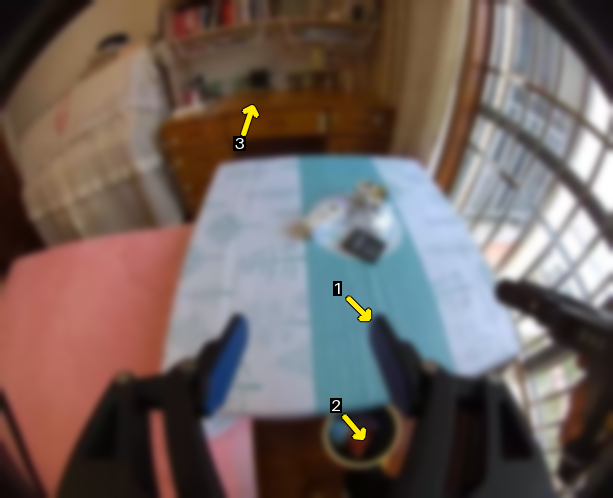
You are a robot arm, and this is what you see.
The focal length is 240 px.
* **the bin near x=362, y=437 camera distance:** 0.60 m.
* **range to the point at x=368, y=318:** 0.36 m.
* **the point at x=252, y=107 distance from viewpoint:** 0.90 m.
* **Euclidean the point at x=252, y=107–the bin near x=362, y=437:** 1.39 m.
